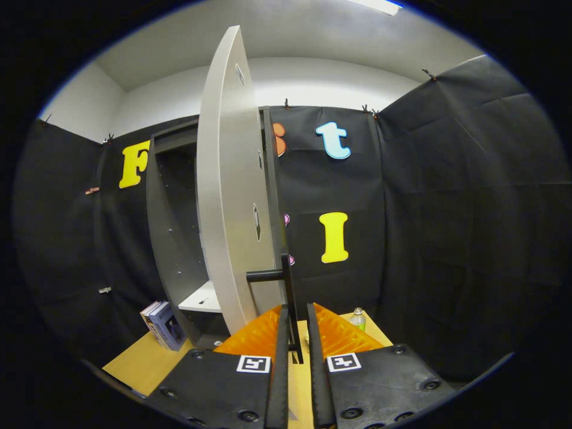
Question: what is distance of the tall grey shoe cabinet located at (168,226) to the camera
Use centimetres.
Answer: 54.0 centimetres

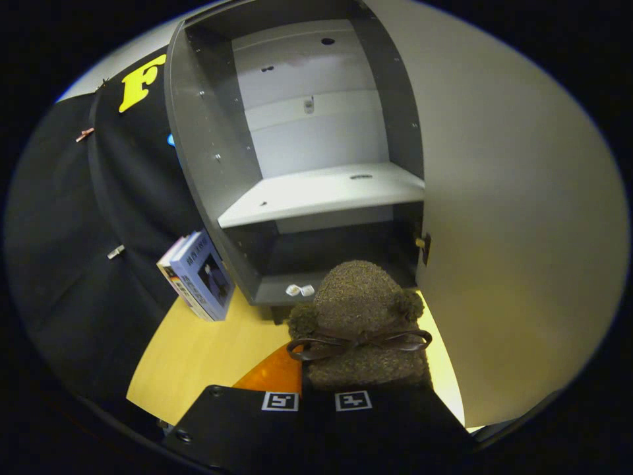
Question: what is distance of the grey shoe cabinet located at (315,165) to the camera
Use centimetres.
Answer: 53.2 centimetres

